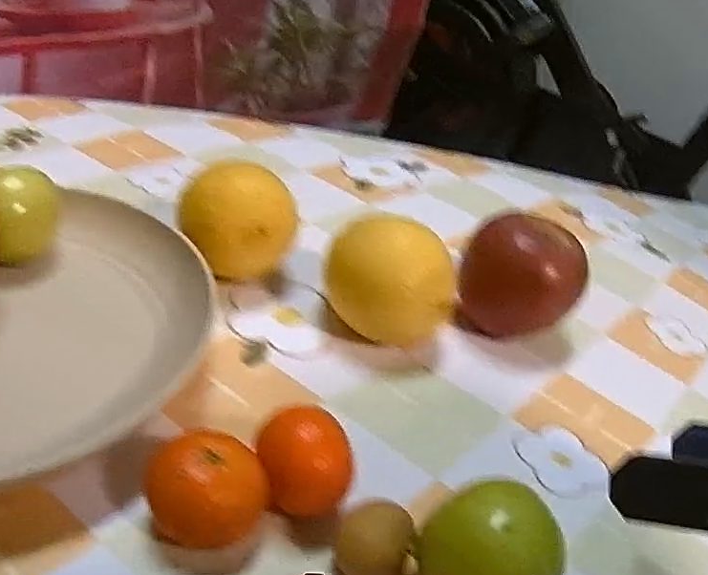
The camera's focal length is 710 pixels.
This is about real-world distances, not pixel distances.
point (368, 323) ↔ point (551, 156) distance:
1.197 meters
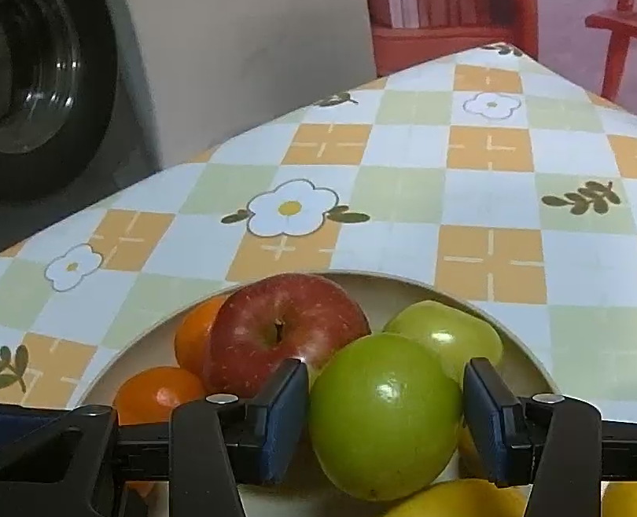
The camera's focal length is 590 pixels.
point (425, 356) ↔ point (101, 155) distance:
1.174 meters
